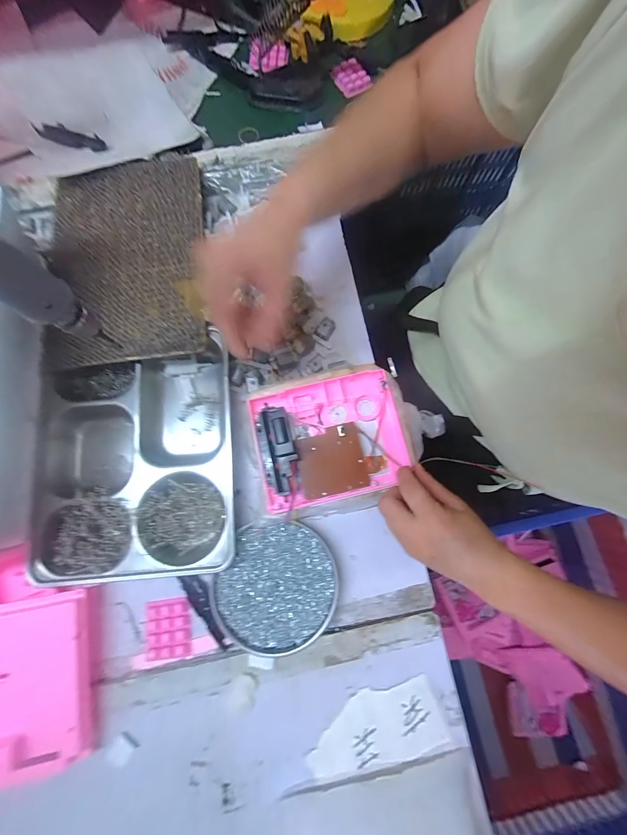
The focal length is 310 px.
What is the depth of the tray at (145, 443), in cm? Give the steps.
Opposite edges: (210, 330), (210, 572)
Real size ≈ 28.5 cm
Size in the image = 572 − 330 = 242 px
Depth = focal length × real size / size in the image = 310 × 28.5 / 242 = 36.5 cm
